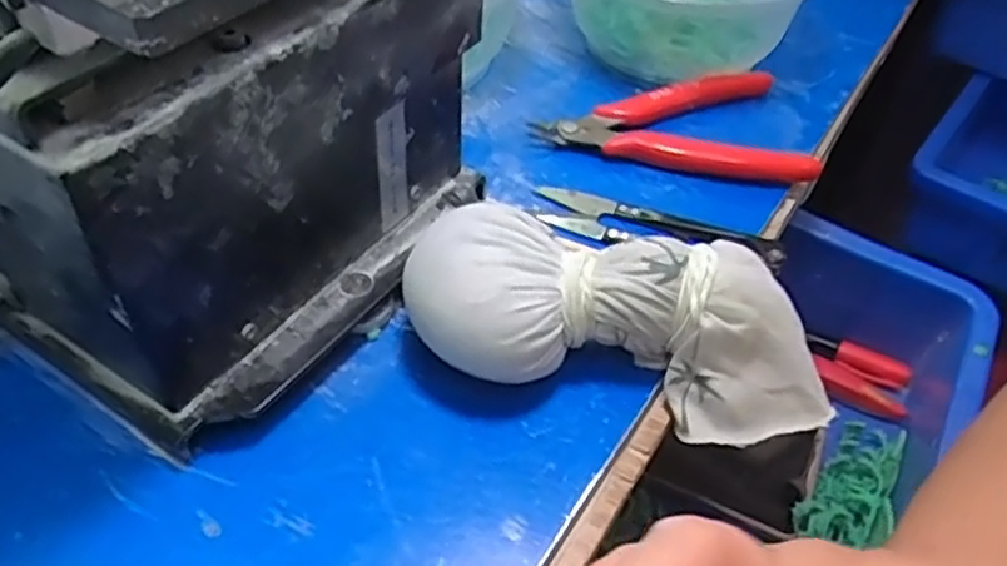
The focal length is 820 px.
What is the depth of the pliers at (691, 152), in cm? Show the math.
Edges: (529, 123), (822, 167)
Physical size across the view ≈ 13.8 cm
Size in the image = √((822 - 529)² + (167 - 123)²) = 296 px
Depth = focal length × physical size / size in the image = 820 × 13.8 / 296 = 38.2 cm
